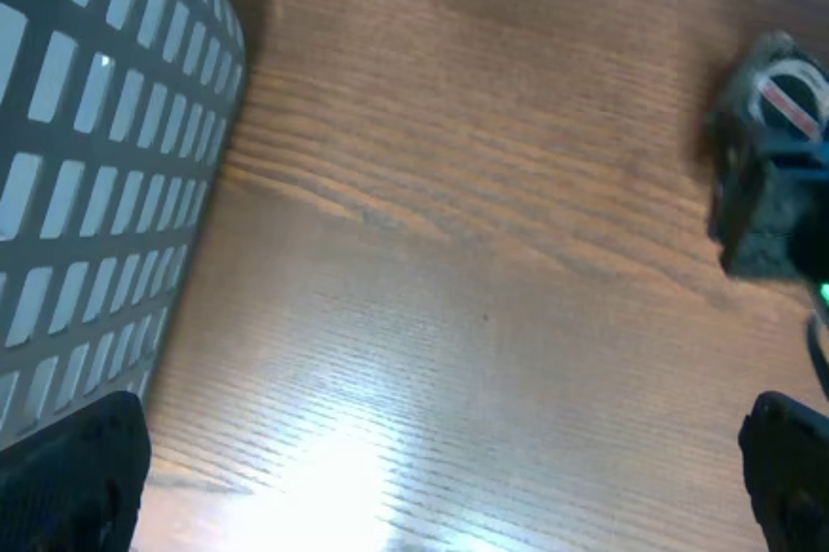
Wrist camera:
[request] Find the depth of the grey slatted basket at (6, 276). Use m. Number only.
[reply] 0.186
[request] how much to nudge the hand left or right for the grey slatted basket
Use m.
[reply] 0.132 left
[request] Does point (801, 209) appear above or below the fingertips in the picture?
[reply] above
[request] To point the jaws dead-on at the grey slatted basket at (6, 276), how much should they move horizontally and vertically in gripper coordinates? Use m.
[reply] 0.132 left, 0.027 down
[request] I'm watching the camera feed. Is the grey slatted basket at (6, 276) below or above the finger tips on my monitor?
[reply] above
